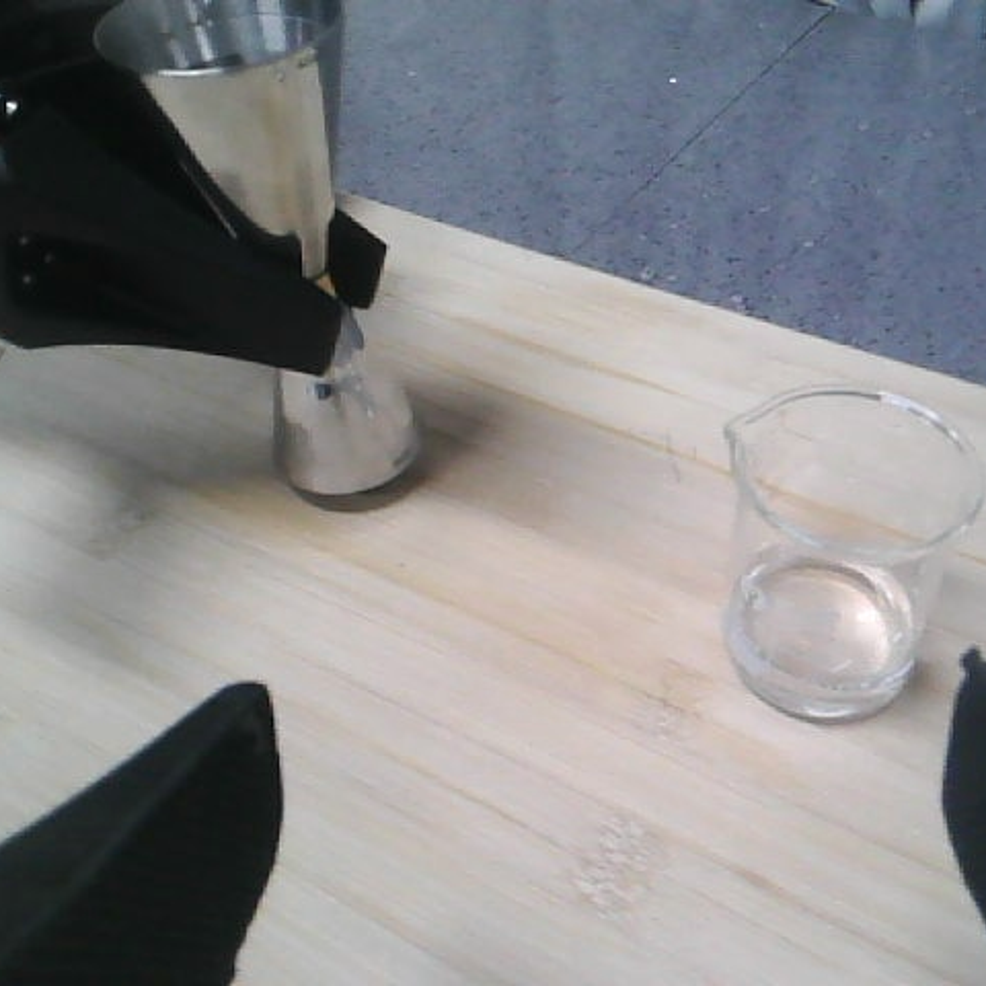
Tell me the along-axis distance from the gripper's tips to the jigger. Answer: Approximately 0.100 m
Tell me the gap between the fingertips and the cutting board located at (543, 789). Answer: Approximately 0.102 m
I'm aiming for the jigger: left or right from here? Answer: Left
From the hand camera, give the jigger's vertical offset from the gripper centerline. Answer: Up 0.074 m
